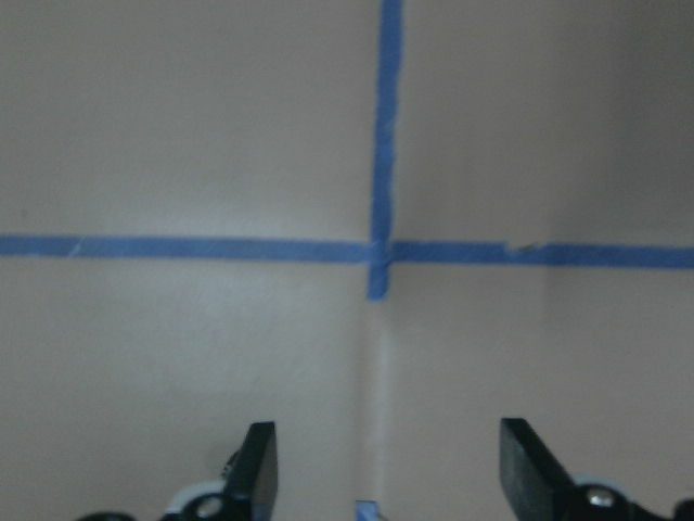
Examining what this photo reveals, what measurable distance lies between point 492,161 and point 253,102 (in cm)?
10.5

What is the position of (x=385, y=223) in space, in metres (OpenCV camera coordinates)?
(0.016, -0.016, 0.222)

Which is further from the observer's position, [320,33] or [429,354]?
[429,354]

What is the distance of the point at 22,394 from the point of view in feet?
0.822

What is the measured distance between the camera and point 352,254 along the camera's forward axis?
0.225m

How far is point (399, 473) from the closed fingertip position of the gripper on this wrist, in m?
0.098

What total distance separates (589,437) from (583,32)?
0.587 feet

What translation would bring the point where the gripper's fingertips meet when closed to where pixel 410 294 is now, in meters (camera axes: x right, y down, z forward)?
(0.016, -0.042, 0.067)

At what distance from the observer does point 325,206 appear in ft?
0.729

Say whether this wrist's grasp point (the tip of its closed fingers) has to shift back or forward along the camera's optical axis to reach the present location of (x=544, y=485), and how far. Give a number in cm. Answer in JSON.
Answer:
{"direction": "back", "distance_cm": 4.5}

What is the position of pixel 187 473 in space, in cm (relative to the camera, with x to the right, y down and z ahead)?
(-8.2, 10.7, 25.3)

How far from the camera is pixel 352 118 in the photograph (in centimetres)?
21.4

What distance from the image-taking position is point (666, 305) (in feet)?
0.726

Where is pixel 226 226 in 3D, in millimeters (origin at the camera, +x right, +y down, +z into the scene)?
(-55, -15, 227)

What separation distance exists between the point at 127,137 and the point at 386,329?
14.3 cm

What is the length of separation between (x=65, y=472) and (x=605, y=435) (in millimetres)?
268

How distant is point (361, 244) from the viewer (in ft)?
0.736

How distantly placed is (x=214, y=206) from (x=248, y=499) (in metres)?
0.142

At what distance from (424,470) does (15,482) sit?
212 millimetres

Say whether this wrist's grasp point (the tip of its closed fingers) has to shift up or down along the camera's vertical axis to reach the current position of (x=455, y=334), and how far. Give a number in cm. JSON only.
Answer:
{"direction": "up", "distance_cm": 2.4}

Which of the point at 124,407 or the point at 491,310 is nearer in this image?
the point at 491,310

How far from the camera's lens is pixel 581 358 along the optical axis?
0.228 m

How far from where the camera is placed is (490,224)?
219mm

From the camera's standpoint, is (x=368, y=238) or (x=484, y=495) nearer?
(x=368, y=238)

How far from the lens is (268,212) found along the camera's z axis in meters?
0.224
